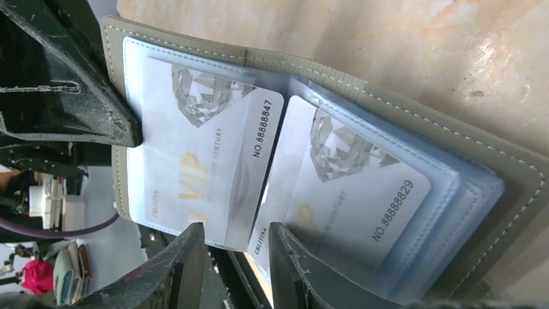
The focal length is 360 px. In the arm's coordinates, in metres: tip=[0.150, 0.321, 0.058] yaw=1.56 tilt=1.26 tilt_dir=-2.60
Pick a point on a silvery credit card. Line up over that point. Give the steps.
Silvery credit card: pixel (346, 209)
Where the gripper would land: (259, 229)
Offset right in the image ~ 0.047 m
Offset up in the image ~ 0.009 m
Image right, in the arm's axes = (cos(yaw), sin(yaw)) = (cos(1.56), sin(1.56)) = (0.011, 1.000)
Image up, in the arm's axes = (-sin(yaw), cos(yaw)) = (-1.000, 0.011)
Move = offset right * image right + offset up * image up = 0.047 * (0.011, 1.000) + 0.009 * (-1.000, 0.011) = (-0.008, 0.047) m
Target = tip + move = (0.150, 0.321) + (-0.008, 0.047) = (0.142, 0.368) m
Length of the move = sqrt((-0.008)**2 + 0.047**2) = 0.048 m
Lined up already (within 0.02 m)? 0.048 >= 0.02, so no
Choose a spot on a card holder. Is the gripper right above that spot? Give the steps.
Card holder: pixel (529, 173)
Where the gripper would land: (259, 229)
Offset right in the image ~ 0.090 m
Offset up in the image ~ 0.019 m
Image right, in the arm's axes = (cos(yaw), sin(yaw)) = (cos(1.56), sin(1.56)) = (0.011, 1.000)
Image up, in the arm's axes = (-sin(yaw), cos(yaw)) = (-1.000, 0.011)
Move = offset right * image right + offset up * image up = 0.090 * (0.011, 1.000) + 0.019 * (-1.000, 0.011) = (-0.018, 0.090) m
Target = tip + move = (0.150, 0.321) + (-0.018, 0.090) = (0.132, 0.411) m
Length of the move = sqrt((-0.018)**2 + 0.090**2) = 0.092 m
Lined up (within 0.02 m)? 0.092 >= 0.02, so no
